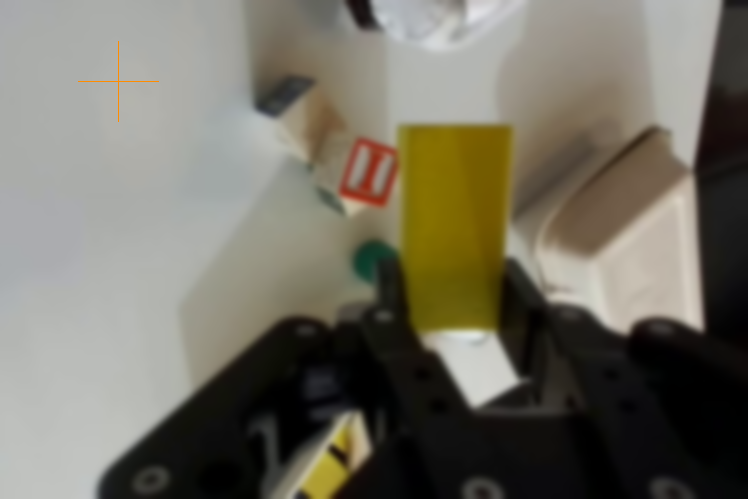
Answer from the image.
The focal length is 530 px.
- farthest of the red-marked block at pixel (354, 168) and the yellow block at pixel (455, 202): red-marked block
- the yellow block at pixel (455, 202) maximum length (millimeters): 59
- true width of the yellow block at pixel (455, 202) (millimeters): 29
